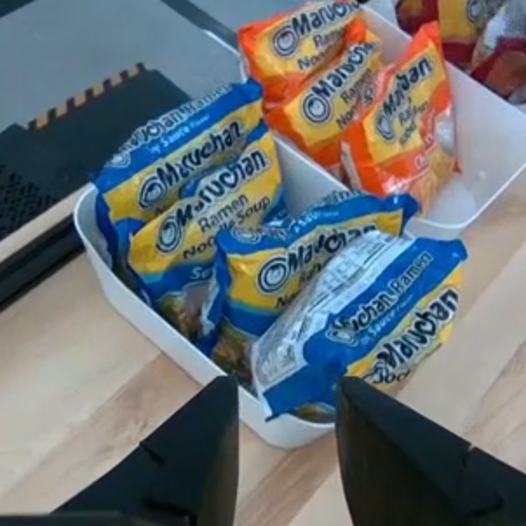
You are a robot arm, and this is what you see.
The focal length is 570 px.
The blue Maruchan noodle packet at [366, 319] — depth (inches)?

approximately 11.0 inches

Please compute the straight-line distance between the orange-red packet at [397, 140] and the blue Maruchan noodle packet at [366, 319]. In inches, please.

approximately 6.2 inches

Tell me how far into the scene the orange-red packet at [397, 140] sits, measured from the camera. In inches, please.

approximately 14.8 inches

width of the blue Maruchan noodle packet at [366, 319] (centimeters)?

approximately 6.5 centimeters

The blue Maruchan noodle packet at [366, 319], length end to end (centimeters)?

approximately 13.9 centimeters

